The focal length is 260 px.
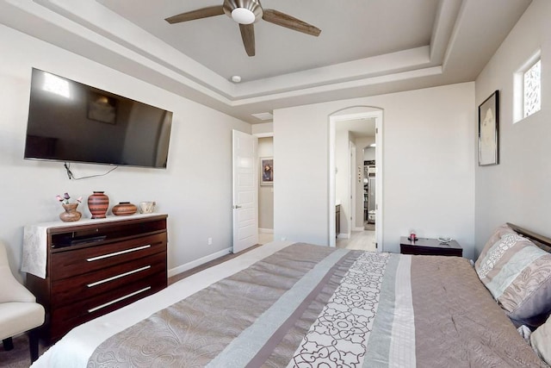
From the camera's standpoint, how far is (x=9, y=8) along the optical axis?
6.31 ft

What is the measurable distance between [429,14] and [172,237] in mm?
3927

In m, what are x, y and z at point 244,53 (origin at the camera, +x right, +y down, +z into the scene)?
(-0.37, -1.59, 3.17)

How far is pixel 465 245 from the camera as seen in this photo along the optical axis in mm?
3303

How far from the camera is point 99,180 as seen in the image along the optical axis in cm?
279

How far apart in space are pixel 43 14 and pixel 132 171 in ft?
5.33

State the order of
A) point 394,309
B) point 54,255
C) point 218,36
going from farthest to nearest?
point 218,36 → point 54,255 → point 394,309

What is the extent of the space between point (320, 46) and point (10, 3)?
2.70 metres

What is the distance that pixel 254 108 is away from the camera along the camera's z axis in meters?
4.42

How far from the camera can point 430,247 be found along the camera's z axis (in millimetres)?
2977

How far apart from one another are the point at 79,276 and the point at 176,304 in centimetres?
148

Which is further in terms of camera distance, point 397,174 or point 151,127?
point 397,174

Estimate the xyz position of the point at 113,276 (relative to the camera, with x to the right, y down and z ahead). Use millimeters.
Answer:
(-1528, 867, 2436)

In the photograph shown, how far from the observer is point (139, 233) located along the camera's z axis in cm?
271

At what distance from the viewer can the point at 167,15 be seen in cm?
245

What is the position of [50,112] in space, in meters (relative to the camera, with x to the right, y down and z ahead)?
(-1.90, -0.60, 2.18)

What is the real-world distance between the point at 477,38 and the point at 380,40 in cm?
90

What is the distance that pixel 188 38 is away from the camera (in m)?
2.82

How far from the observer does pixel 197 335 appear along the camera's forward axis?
1028 millimetres

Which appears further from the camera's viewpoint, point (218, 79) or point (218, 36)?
point (218, 79)

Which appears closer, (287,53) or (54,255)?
(54,255)

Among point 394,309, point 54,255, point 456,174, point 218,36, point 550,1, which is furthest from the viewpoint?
point 456,174

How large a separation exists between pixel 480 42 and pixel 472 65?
20.6 inches
